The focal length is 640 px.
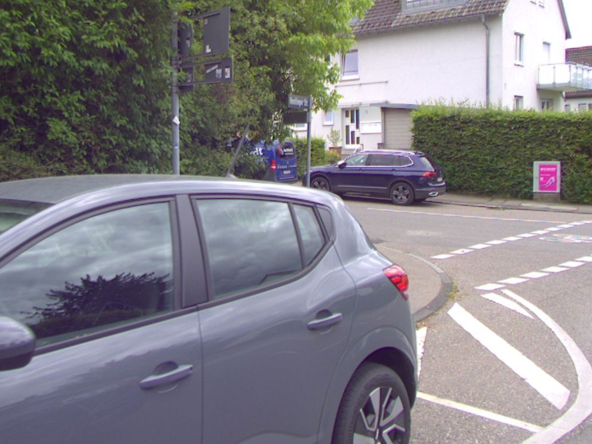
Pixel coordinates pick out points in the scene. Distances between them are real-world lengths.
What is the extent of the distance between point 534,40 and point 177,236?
31.5 metres

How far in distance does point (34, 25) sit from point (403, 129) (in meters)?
23.1

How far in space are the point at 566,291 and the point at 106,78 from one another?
6531 mm

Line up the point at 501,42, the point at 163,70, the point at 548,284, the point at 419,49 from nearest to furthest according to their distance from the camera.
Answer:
the point at 163,70
the point at 548,284
the point at 501,42
the point at 419,49

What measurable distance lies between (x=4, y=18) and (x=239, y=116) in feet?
15.5

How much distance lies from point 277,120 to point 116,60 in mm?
5674

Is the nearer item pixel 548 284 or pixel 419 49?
pixel 548 284

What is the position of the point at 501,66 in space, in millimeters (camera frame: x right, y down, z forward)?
(8560, -6424, 28768)

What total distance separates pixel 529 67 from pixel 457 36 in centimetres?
416

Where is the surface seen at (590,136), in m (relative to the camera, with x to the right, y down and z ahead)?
(9.12, -2.66, 21.99)

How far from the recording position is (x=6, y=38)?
16.0 feet

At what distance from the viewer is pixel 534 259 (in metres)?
11.7

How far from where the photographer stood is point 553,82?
107 feet

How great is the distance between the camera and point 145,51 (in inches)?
253

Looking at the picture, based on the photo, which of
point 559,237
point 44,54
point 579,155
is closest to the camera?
point 44,54

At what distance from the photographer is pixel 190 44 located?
6913 mm

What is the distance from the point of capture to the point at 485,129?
23.1m

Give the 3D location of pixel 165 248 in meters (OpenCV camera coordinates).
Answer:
(-0.80, 0.16, 3.82)

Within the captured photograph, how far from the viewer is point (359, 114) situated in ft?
107

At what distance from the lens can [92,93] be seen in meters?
5.85

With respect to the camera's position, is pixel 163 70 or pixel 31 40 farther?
pixel 163 70

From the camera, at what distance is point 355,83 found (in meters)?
32.5
